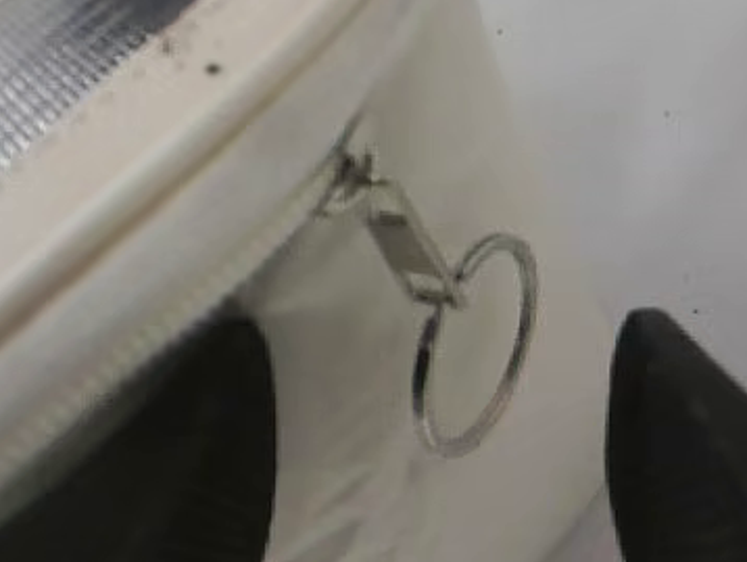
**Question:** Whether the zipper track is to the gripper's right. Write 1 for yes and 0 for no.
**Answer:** 0

